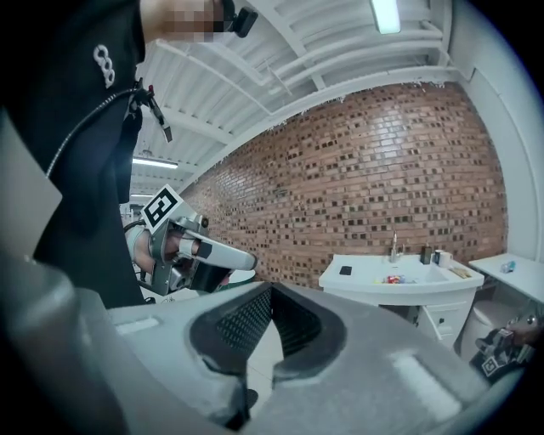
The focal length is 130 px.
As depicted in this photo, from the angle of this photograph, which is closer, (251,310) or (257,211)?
(251,310)

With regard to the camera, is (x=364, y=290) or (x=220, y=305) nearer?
(x=220, y=305)

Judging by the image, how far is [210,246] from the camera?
15.7cm

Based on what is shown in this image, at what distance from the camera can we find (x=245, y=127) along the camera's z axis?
1951 millimetres

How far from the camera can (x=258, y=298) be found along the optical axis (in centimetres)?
9.3

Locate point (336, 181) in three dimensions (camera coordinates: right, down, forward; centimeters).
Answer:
(57.9, -34.1, 110.1)

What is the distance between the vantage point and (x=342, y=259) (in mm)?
1013

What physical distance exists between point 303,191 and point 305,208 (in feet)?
0.590

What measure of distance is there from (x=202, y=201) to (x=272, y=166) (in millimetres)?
1981

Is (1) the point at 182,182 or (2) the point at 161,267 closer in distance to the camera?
(2) the point at 161,267

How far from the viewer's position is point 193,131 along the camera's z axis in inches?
66.73

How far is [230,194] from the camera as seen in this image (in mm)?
2036

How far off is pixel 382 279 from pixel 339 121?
147.2cm

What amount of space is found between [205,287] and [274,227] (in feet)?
4.384

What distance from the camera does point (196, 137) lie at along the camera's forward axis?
197.8cm

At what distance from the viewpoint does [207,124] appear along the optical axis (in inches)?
68.28

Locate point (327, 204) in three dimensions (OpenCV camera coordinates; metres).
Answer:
(0.508, -0.130, 1.154)
